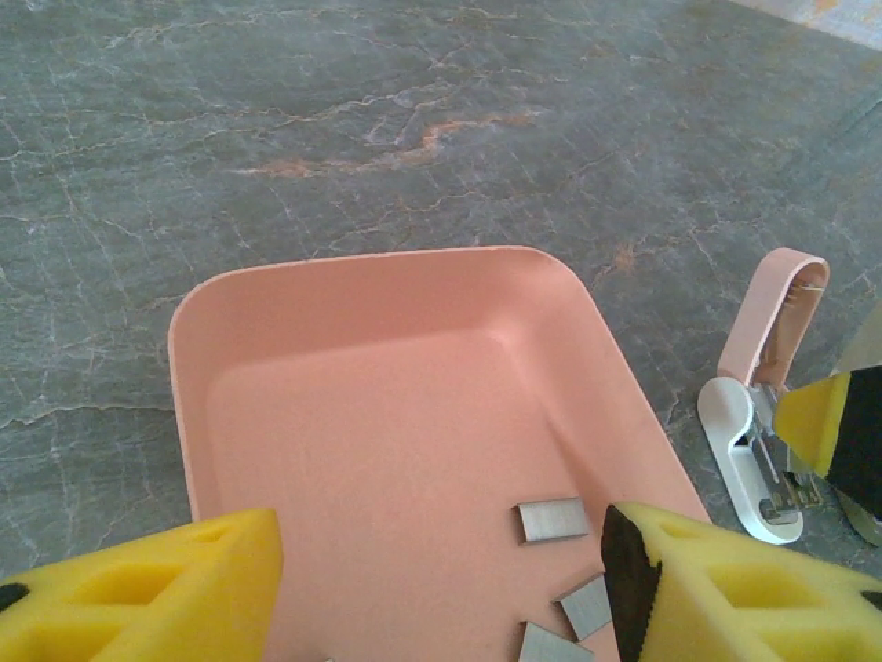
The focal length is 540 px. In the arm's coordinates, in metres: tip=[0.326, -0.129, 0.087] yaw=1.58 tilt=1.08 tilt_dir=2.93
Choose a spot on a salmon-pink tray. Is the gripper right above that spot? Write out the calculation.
Salmon-pink tray: pixel (345, 413)
Where the gripper would land: (345, 593)
Error right in the image: about -0.005 m
Error up in the image: about 0.055 m
Image right, in the arm's axes = (cos(yaw), sin(yaw)) = (cos(1.58), sin(1.58)) = (-0.009, 1.000)
Image up, in the arm's axes = (-sin(yaw), cos(yaw)) = (-1.000, -0.009)
Move = error right * image right + error up * image up = -0.005 * (-0.009, 1.000) + 0.055 * (-1.000, -0.009) = (-0.055, -0.005) m
Goal = tip + move = (0.326, -0.129) + (-0.055, -0.005) = (0.271, -0.134) m
Length of the move = sqrt((-0.055)^2 + (-0.005)^2) = 0.055 m
Lined up (within 0.02 m)? 0.055 >= 0.02, so no
